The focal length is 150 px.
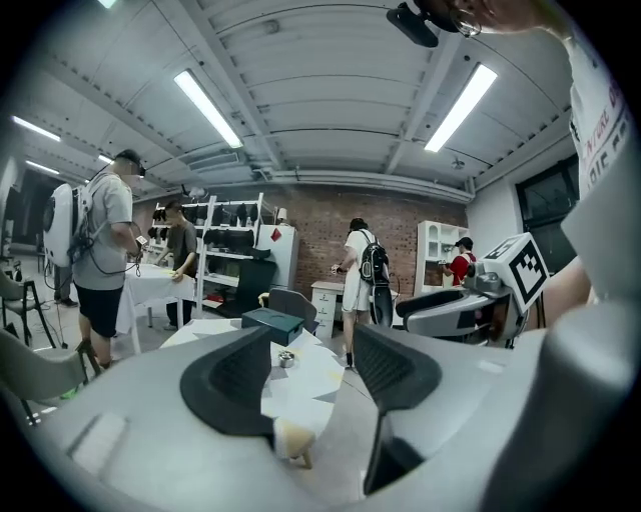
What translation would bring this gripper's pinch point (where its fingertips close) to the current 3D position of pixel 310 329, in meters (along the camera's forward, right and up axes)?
(1.089, -0.053, -0.605)

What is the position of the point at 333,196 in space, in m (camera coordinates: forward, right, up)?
(2.749, 0.315, 1.057)

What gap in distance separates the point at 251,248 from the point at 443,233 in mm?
3224

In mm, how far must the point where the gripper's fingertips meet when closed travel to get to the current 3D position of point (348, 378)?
1592

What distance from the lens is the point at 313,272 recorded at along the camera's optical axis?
2675 millimetres

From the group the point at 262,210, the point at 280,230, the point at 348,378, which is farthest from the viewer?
the point at 262,210

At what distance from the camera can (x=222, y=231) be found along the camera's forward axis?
2216 millimetres

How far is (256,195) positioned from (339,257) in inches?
82.61

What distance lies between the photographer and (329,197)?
2755 millimetres

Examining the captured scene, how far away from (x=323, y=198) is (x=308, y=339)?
2580 millimetres

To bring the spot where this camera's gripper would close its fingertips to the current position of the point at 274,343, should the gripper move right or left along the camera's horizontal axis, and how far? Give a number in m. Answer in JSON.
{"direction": "left", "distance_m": 0.173}

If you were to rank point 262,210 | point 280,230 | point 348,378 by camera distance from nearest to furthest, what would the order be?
point 348,378 → point 280,230 → point 262,210

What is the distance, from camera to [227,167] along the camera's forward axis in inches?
95.63

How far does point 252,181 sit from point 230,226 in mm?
1213

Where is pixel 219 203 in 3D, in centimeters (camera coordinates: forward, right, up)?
(227.5, -165.4, 83.8)

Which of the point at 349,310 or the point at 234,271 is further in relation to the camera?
the point at 234,271

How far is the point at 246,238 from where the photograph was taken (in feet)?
6.77

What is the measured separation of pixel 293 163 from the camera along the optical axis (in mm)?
2734

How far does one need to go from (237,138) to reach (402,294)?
3.55 metres

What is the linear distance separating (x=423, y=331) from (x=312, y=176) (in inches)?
110.33

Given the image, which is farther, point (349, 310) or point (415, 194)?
point (415, 194)

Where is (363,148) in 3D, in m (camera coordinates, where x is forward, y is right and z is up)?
(2.137, 0.766, 1.707)

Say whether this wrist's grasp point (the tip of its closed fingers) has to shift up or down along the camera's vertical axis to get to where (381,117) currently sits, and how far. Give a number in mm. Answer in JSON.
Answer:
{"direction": "up", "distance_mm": 1796}

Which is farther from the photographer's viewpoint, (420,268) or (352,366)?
(420,268)

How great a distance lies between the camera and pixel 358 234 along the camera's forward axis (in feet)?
5.06

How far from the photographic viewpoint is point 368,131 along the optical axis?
5.767 feet

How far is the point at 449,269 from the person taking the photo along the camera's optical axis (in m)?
1.82
